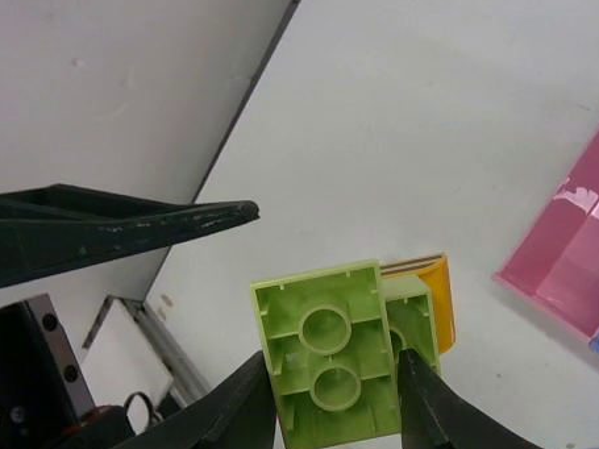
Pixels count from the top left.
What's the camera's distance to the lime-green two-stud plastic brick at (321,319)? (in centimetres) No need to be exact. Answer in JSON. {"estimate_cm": 13}
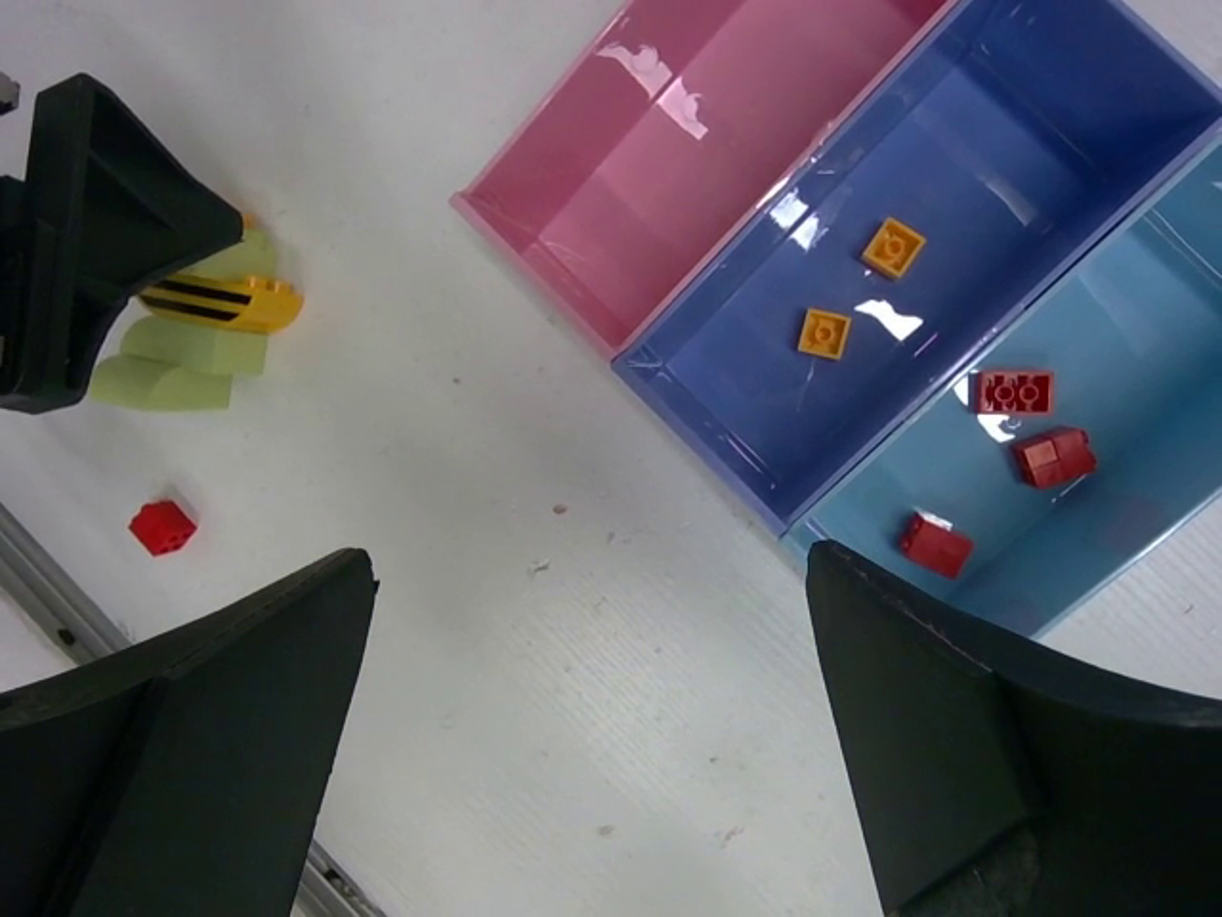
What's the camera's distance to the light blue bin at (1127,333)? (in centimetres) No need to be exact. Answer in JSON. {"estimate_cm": 27}
